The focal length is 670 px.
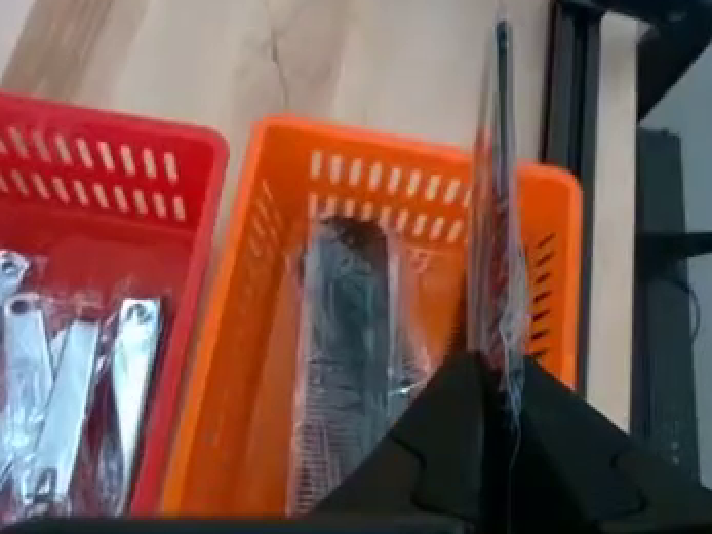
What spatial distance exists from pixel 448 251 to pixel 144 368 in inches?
4.85

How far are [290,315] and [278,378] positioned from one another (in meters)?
0.025

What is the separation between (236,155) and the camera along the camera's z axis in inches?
11.28

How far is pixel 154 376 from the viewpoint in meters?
0.239

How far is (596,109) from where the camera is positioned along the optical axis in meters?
0.287

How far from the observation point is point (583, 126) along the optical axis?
11.14 inches

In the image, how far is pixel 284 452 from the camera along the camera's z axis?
0.239 m

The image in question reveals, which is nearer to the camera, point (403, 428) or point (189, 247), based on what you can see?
point (403, 428)

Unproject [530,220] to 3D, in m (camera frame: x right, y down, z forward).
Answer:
(0.065, -0.017, 0.242)

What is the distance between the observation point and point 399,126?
0.973 ft

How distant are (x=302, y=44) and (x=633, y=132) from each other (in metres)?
0.160

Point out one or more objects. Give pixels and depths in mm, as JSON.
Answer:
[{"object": "orange basket", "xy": [388, 216], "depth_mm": 261}]

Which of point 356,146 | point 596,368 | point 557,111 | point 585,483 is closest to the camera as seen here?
point 585,483

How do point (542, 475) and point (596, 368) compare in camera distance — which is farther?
point (596, 368)

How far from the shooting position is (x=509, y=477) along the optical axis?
86mm

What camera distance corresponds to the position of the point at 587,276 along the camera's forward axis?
0.886 feet

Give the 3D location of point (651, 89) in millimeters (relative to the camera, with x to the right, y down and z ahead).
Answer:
(155, -93, 333)

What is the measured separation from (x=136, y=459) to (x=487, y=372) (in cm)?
17.0
